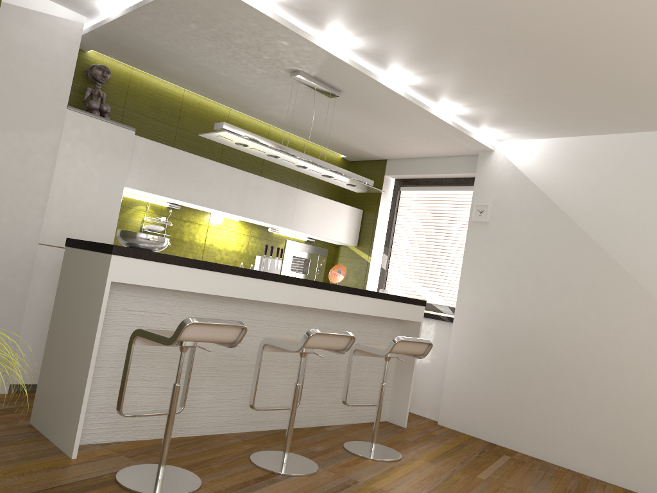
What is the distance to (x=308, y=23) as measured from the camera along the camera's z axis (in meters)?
3.67

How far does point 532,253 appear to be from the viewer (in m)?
5.04

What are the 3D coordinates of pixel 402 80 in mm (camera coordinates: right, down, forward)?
(567, -1268, 4350)

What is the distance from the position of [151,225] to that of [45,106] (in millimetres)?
1340

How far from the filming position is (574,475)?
437 centimetres

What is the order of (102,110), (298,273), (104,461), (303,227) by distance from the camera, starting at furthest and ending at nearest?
1. (298,273)
2. (303,227)
3. (102,110)
4. (104,461)

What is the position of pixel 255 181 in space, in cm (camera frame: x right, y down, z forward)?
(-71, -63, 552)

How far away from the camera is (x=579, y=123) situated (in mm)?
4626

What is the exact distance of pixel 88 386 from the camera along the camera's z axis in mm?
2999

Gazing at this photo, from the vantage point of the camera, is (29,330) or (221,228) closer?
(29,330)

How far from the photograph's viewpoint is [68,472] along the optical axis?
2.78 meters

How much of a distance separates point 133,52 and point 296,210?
7.22ft

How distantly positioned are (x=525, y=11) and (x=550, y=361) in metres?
2.92

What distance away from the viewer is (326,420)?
4.60m

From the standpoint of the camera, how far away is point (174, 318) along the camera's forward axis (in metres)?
3.56

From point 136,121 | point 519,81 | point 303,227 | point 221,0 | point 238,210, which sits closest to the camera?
point 221,0

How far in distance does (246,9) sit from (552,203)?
310 cm

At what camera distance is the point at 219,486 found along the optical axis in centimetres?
293

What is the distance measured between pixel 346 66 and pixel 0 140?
2.41 m

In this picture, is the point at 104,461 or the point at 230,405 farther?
the point at 230,405

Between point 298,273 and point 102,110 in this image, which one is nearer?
point 102,110

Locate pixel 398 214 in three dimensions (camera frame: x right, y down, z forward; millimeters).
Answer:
(802, -366, 6558)

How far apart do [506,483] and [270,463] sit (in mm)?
1650
